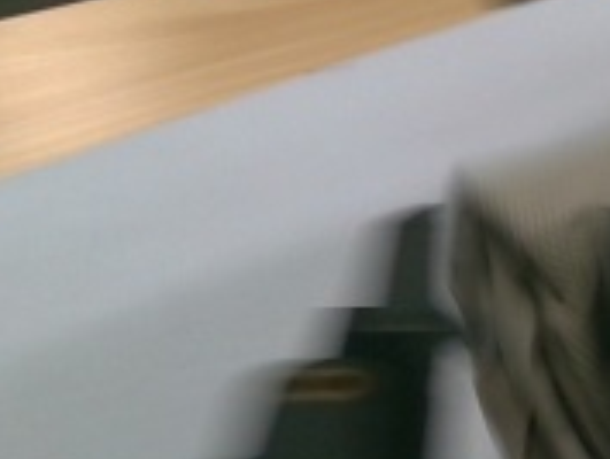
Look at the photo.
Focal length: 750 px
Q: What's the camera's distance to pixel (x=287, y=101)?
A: approx. 0.29 m
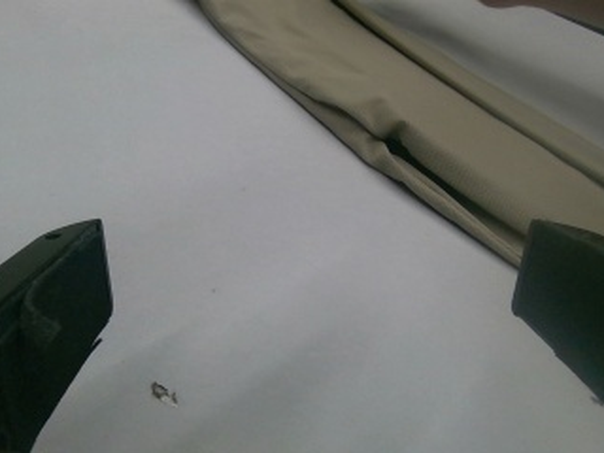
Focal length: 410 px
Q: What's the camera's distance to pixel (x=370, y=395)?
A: approx. 0.13 m
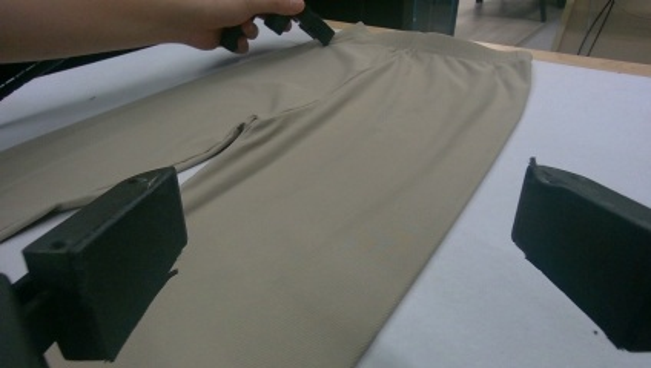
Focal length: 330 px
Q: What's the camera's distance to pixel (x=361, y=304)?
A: approx. 0.16 m
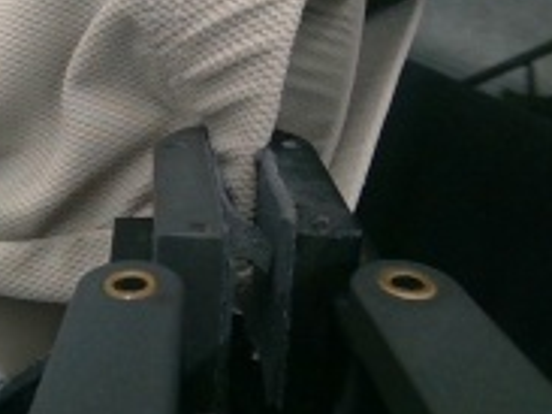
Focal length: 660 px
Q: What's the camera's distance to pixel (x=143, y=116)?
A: approx. 0.12 m
